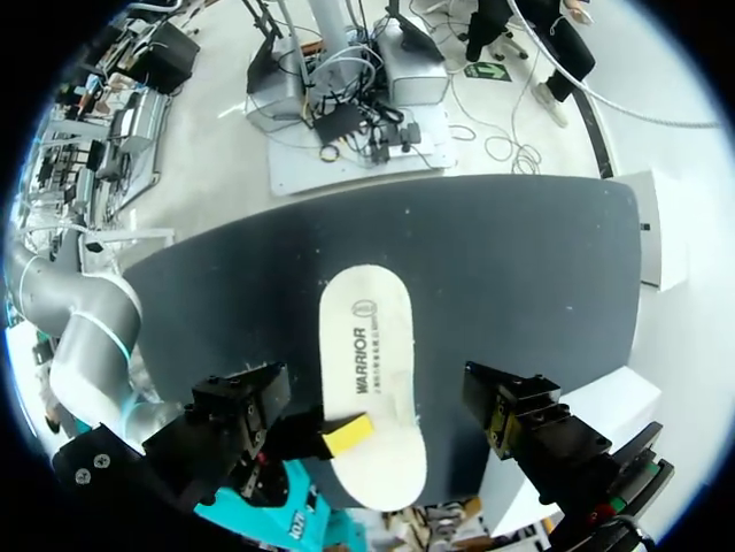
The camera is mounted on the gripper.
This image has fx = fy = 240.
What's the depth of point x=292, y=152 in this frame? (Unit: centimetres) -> approximately 90.3 centimeters
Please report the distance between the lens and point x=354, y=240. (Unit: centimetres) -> approximately 30.3 centimeters
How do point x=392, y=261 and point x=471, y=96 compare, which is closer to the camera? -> point x=392, y=261
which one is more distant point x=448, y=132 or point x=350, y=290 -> point x=448, y=132
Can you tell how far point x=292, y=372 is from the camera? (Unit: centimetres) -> approximately 34.2 centimeters
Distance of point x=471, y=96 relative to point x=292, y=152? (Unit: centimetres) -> approximately 91.2 centimeters
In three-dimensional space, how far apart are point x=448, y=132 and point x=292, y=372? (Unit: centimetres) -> approximately 101.7 centimeters
